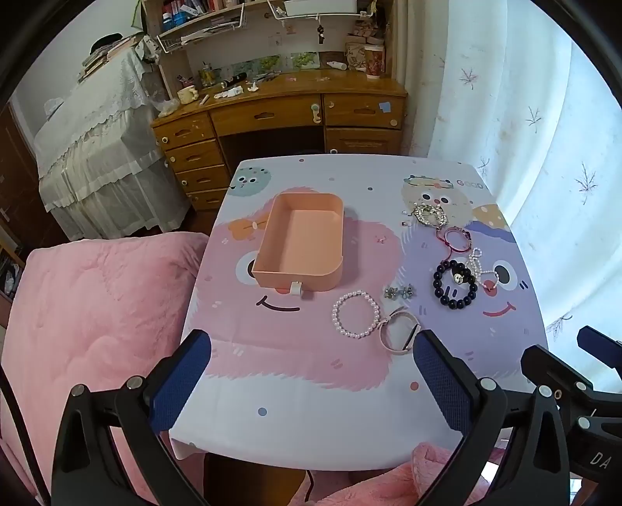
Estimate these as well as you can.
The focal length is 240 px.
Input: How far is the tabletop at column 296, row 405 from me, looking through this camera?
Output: Close to 28.5 cm.
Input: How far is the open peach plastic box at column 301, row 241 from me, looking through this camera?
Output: Close to 42.8 cm.
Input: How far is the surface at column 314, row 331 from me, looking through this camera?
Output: Close to 34.0 cm.
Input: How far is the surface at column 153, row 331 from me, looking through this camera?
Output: Close to 51.2 cm.
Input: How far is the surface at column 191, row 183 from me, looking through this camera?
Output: Close to 117.8 cm.
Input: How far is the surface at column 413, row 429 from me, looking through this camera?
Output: Close to 24.7 cm.
